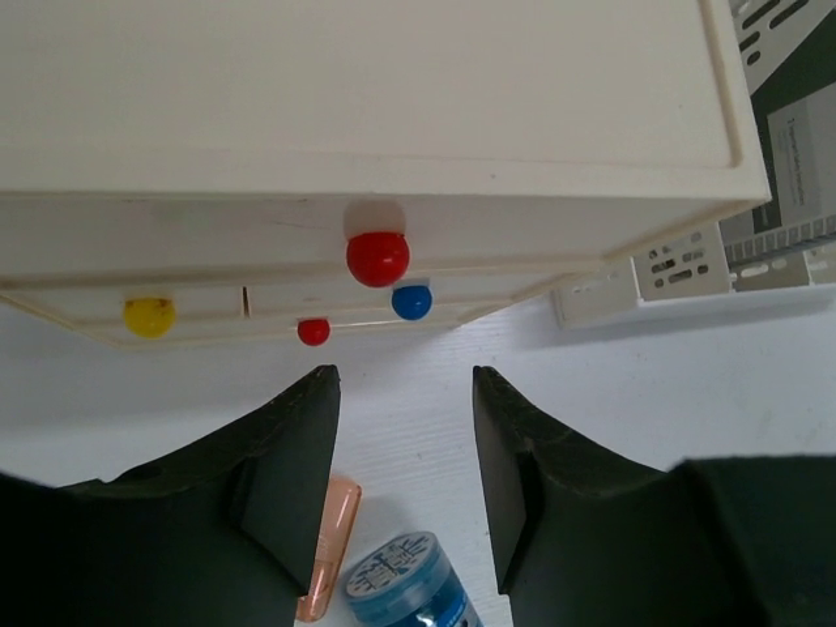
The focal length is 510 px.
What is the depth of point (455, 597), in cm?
28.3
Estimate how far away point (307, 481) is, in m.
0.112
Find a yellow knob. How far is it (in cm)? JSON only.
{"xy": [149, 316], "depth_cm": 19.8}
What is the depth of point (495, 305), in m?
0.306
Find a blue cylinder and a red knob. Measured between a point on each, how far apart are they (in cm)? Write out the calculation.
Blue cylinder: pixel (405, 587), depth ~ 27.3 cm
Red knob: pixel (375, 255), depth ~ 14.8 cm
Gap across the image ~ 16.2 cm
Depth gap = 27.3 - 14.8 = 12.5 cm
Total distance = sqrt(gap across the image**2 + depth gap**2) = sqrt(16.2**2 + 12.5**2) = 20.5 cm
